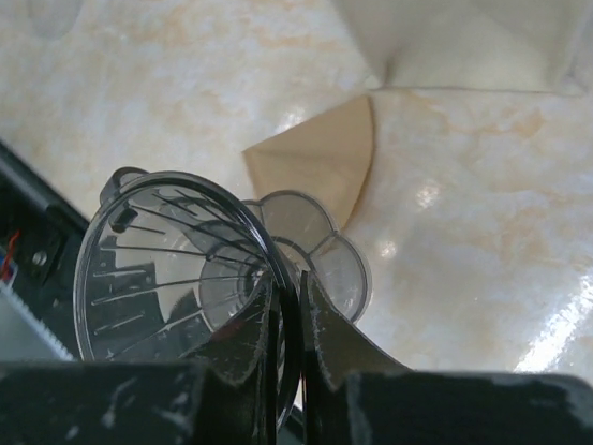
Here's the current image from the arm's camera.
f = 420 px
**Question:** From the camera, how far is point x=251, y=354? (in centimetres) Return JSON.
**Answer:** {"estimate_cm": 7.8}

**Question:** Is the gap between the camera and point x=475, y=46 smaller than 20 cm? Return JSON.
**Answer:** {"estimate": false}

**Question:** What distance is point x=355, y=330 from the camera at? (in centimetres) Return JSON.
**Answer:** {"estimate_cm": 9.2}

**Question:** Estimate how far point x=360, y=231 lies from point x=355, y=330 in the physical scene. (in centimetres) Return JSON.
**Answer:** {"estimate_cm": 23.5}

